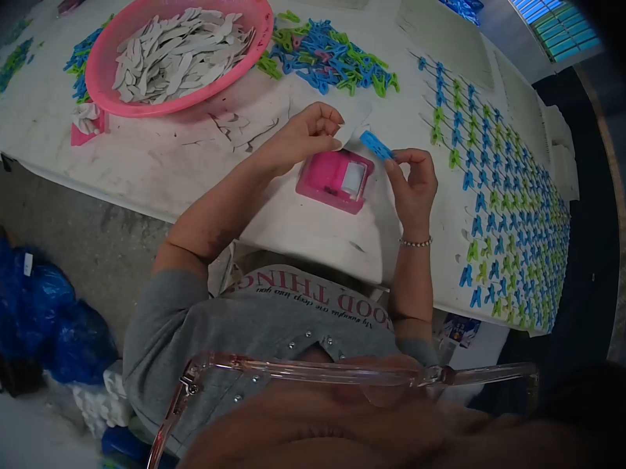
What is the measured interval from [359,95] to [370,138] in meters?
0.218

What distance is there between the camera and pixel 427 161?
0.925 ft

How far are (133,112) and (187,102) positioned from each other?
0.087m

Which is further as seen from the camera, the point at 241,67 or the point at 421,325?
the point at 421,325

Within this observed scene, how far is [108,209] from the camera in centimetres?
99.4

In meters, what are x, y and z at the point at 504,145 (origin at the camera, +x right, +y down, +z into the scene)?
(0.613, -0.282, 0.542)

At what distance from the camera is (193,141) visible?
1.195 feet

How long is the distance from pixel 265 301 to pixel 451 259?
43.5 cm

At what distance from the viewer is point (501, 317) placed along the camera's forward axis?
531 millimetres

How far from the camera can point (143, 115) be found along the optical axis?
0.249 metres

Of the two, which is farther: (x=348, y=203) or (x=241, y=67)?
(x=348, y=203)

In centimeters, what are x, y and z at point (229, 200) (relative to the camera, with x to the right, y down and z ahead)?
(-11.0, -4.6, 30.5)

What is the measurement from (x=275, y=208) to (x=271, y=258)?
0.638 ft

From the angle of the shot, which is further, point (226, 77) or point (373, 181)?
point (373, 181)

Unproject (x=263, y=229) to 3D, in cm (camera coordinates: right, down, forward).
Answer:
(-8.1, -0.8, 39.5)

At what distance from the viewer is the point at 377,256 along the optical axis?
43.5 centimetres

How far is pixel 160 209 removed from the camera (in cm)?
35.8

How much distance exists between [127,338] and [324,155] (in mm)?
369

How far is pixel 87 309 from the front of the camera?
96.4 centimetres

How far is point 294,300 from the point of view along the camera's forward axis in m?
0.271

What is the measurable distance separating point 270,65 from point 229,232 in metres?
0.331
